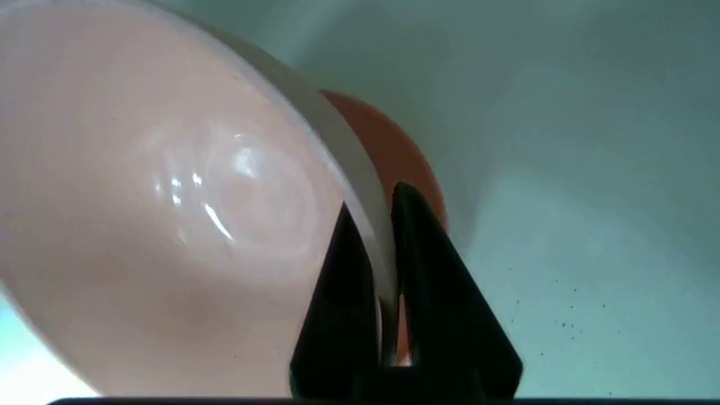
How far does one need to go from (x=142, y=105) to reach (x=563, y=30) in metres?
0.18

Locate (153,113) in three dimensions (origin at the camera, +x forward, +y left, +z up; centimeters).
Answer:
(13.8, 7.9, 3.4)

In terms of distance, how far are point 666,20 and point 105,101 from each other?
230mm

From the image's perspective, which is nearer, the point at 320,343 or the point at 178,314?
the point at 320,343

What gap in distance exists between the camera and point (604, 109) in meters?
0.15

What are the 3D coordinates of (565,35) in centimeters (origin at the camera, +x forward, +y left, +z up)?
(16.2, -9.1, 7.5)

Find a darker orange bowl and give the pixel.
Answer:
(407, 169)

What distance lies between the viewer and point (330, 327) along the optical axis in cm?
7.2

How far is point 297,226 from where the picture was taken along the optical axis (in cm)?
15.2

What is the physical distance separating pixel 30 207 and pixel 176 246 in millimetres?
53

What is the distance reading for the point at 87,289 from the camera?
149 mm

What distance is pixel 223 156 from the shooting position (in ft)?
0.48

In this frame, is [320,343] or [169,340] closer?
[320,343]

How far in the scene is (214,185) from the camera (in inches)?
6.04

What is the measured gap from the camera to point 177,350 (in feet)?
0.50

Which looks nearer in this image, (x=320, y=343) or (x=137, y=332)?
(x=320, y=343)

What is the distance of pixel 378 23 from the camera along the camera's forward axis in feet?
0.62
